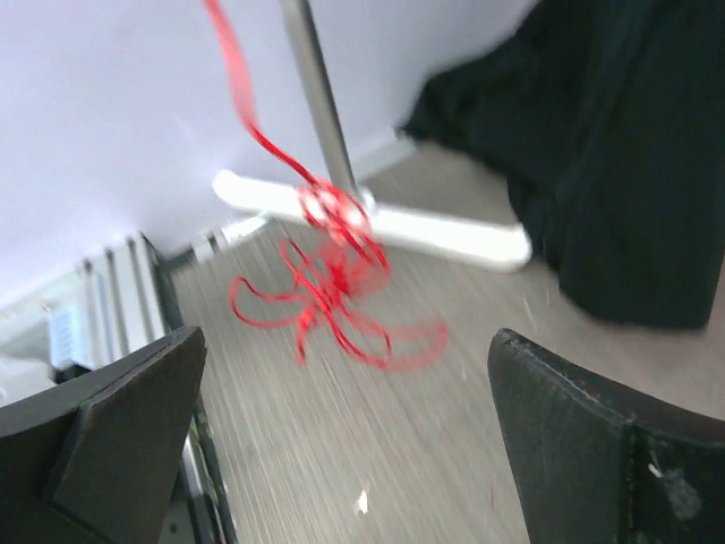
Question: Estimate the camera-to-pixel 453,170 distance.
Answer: Around 545 mm

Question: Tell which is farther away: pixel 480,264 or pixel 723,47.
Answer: Pixel 480,264

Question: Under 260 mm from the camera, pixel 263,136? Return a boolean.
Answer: False

